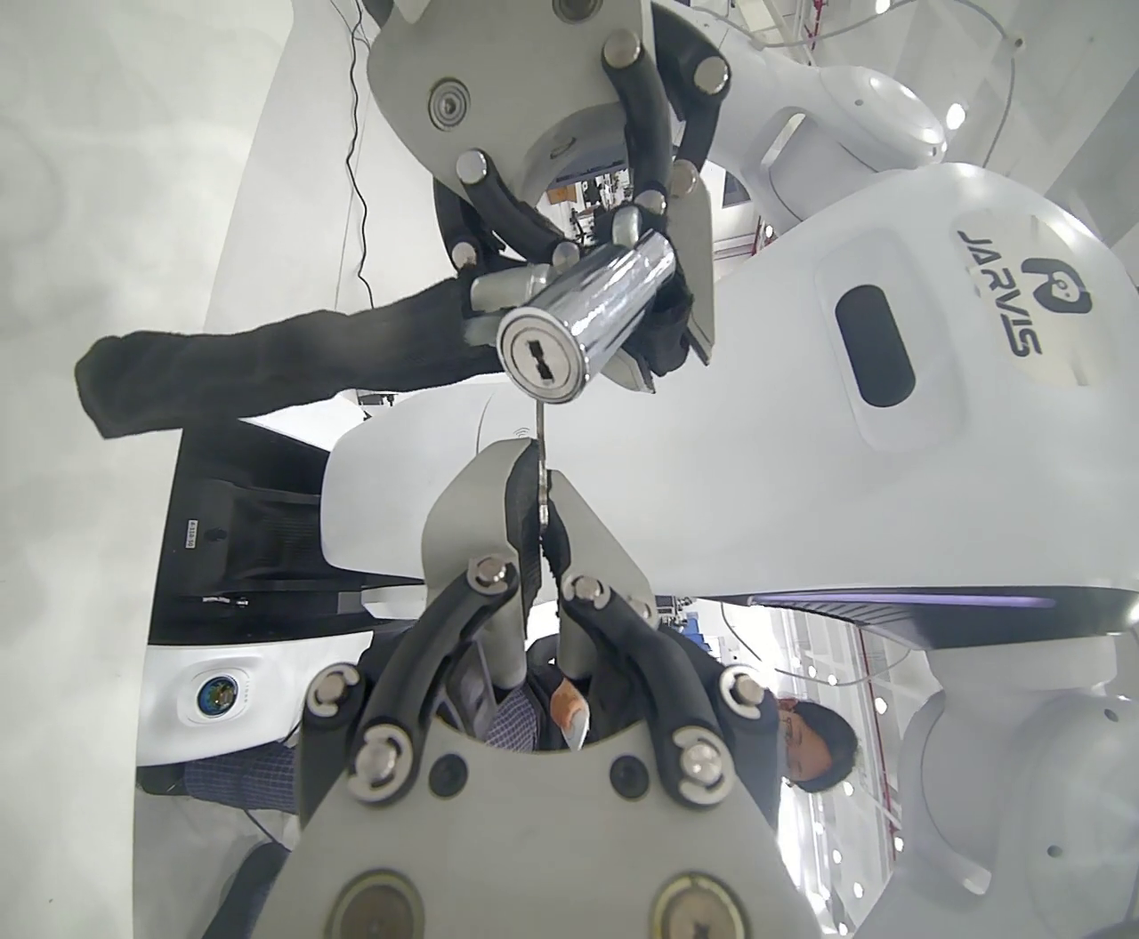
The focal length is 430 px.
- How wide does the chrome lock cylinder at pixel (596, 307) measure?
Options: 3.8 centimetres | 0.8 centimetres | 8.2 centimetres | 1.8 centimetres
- 1.8 centimetres
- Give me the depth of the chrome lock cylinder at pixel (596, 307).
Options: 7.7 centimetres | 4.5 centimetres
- 7.7 centimetres
